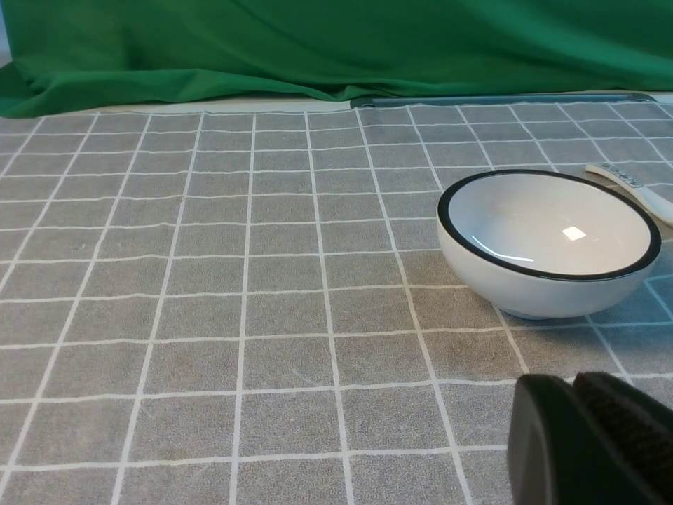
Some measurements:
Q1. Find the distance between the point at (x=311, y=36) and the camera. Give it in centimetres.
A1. approximately 58.8 cm

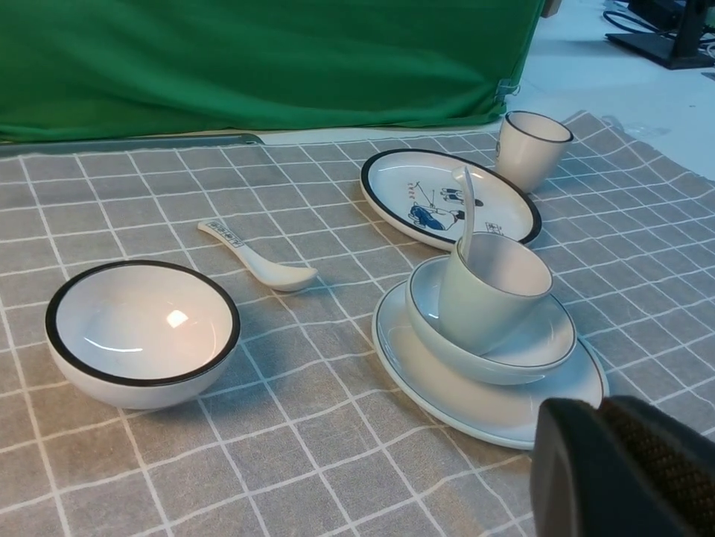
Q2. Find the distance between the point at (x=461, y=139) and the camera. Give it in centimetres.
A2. approximately 88.0 cm

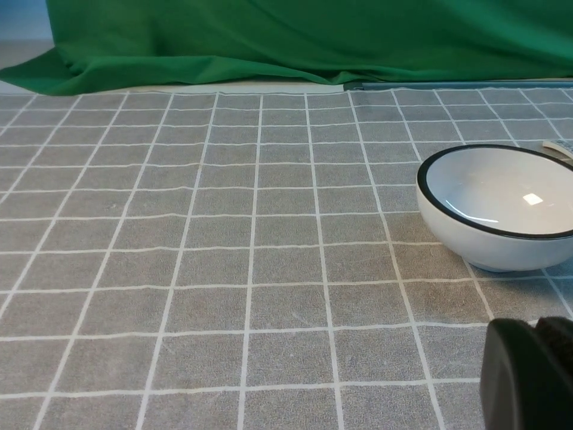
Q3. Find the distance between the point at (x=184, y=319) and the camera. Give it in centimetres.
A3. approximately 32.1 cm

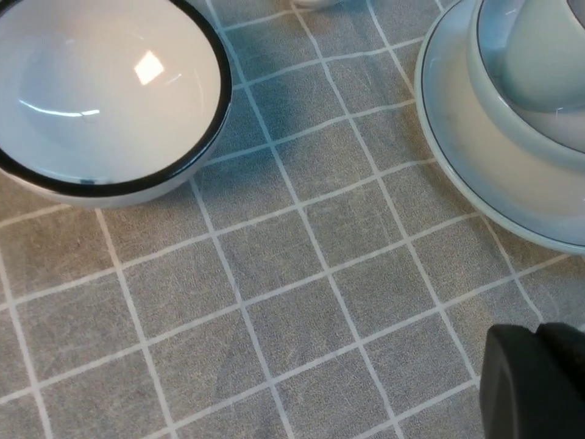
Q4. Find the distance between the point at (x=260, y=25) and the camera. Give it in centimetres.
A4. approximately 33.1 cm

